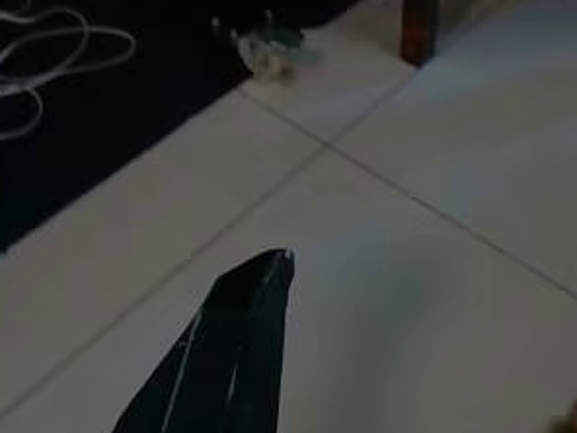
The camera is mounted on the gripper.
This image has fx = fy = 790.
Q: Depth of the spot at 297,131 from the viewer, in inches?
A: Around 42.8 in.
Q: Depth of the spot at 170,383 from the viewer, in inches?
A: Around 3.3 in.
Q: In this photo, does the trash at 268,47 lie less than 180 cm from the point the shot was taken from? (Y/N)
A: Y.
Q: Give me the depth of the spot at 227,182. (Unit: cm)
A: Around 104.1 cm.
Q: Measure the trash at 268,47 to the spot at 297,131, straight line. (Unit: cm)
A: Around 12.6 cm.
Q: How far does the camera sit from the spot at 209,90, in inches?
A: Around 45.0 in.
